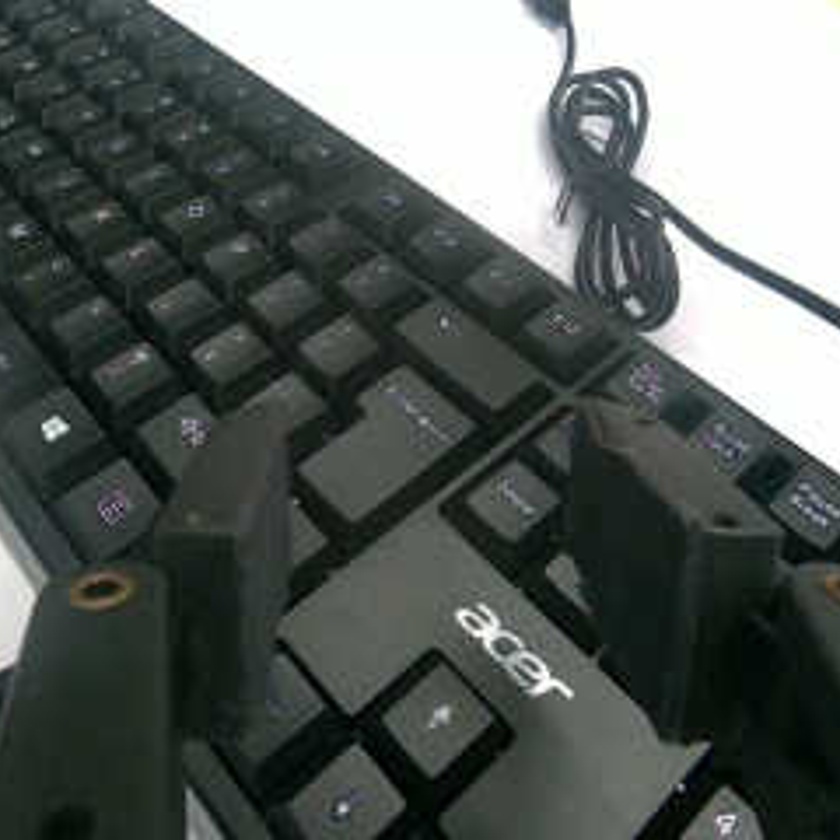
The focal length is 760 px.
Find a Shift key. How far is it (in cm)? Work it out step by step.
Location: (397, 456)
Edge pixels: (320, 521), (443, 397)
Span in pixels = √((443 − 320)² + (521 − 397)²) = 175 px
Physical span ≈ 3.6 cm
Depth = focal length × physical span / span in pixels = 760 × 3.6 / 175 = 15.6 cm
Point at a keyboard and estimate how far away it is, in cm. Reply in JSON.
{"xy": [138, 253], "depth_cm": 18.2}
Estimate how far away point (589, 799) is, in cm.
11.6
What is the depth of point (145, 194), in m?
0.20
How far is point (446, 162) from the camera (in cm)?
24.3
